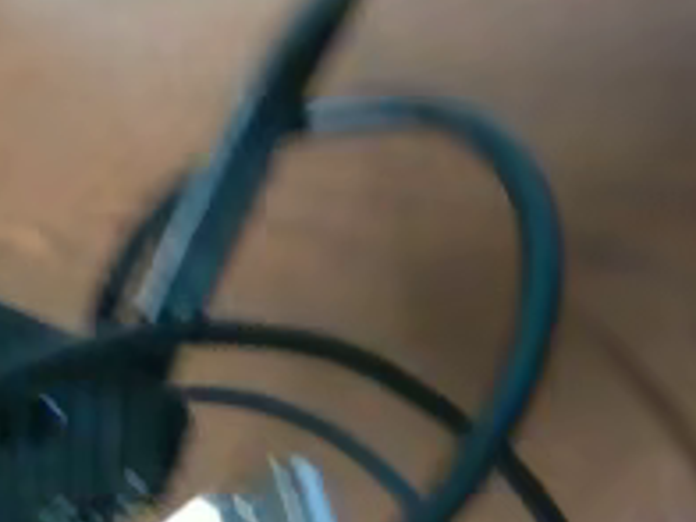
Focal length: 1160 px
the point at (221, 314) distance from lens (cm): 41.9
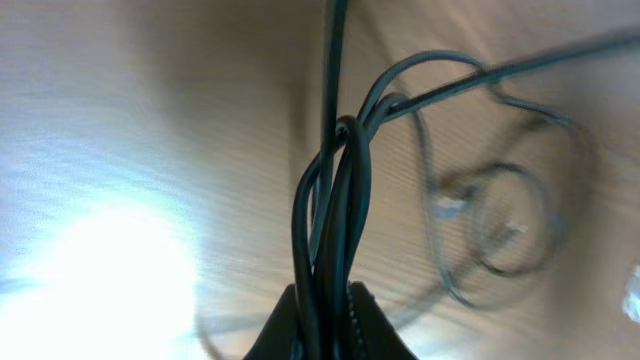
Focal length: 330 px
the point at (201, 320) distance from lens (cm): 19.1
